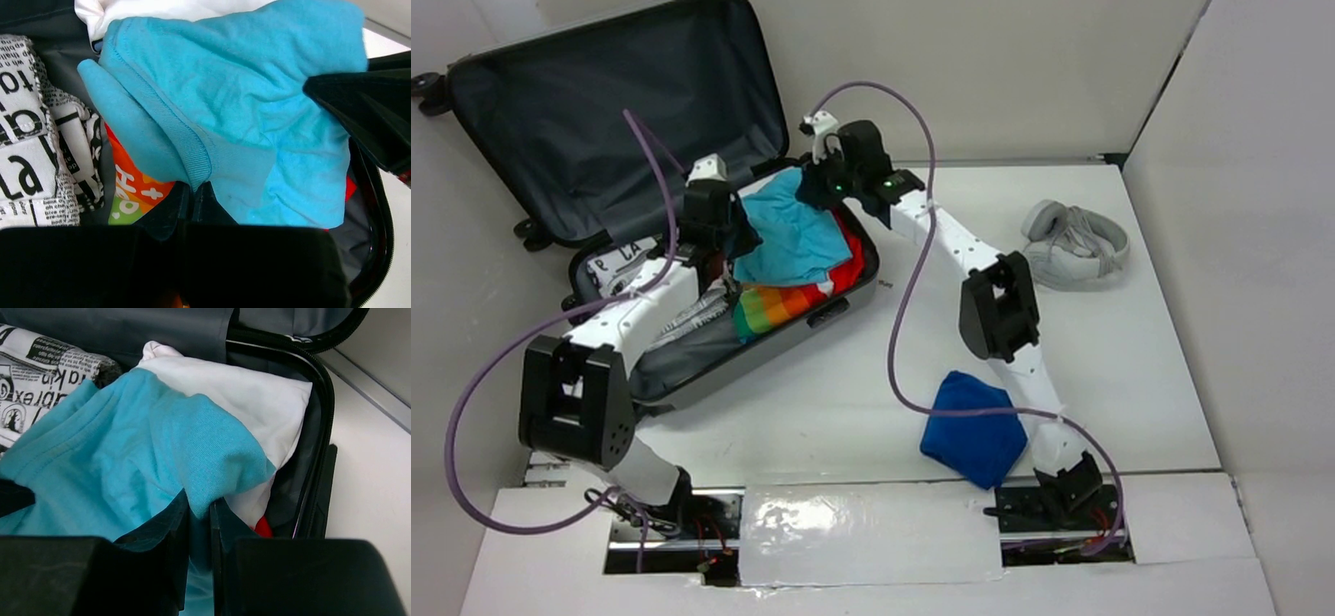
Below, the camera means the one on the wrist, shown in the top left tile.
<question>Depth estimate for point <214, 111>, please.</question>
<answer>167 mm</answer>
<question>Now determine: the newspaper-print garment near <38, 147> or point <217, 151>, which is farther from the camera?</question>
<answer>the newspaper-print garment near <38, 147></answer>
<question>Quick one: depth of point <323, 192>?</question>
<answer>200 mm</answer>
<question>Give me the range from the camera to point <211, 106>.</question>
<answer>167 mm</answer>
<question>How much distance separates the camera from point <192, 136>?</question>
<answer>140 mm</answer>
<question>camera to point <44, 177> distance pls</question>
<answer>184 mm</answer>
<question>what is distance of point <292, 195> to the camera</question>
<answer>194 mm</answer>
